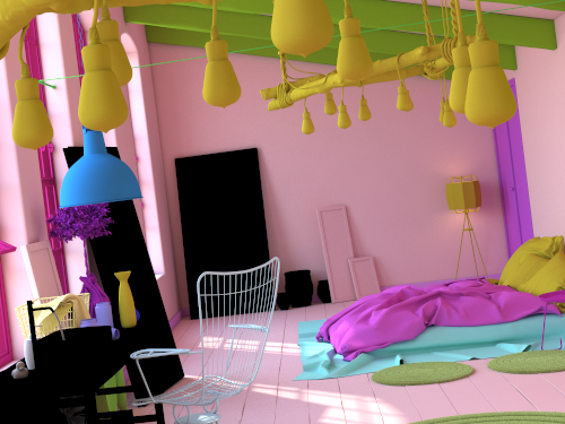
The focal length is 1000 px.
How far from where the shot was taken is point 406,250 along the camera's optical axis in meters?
13.8

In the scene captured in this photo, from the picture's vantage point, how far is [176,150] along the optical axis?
1382 cm

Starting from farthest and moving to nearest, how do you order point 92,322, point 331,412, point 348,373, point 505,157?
point 505,157 > point 348,373 > point 331,412 > point 92,322

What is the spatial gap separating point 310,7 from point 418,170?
12.3 meters

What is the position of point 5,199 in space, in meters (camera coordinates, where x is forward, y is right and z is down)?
(6.65, -1.88, -0.08)

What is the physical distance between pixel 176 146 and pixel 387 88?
297 centimetres

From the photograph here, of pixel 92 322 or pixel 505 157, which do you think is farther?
pixel 505 157

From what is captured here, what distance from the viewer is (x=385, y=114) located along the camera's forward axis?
541 inches

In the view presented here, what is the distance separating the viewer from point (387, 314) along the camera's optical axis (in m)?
9.31

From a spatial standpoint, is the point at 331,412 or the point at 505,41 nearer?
the point at 331,412

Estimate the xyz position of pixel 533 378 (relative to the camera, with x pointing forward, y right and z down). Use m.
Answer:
(7.73, 1.87, 1.24)

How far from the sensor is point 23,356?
6.68 meters

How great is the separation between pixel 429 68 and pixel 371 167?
630 centimetres

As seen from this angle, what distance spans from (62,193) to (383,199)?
820cm

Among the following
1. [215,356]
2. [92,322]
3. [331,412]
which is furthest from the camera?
[215,356]

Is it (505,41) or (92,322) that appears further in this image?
(505,41)

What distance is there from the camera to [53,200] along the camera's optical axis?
27.4 feet

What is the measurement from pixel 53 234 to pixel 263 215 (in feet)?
22.2

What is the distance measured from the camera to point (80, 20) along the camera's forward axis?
10243mm

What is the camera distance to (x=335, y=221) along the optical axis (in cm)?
1370

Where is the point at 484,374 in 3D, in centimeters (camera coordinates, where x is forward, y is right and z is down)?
(803, 157, 127)

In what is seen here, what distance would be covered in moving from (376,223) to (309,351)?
4149mm

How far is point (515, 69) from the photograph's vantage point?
11885 millimetres
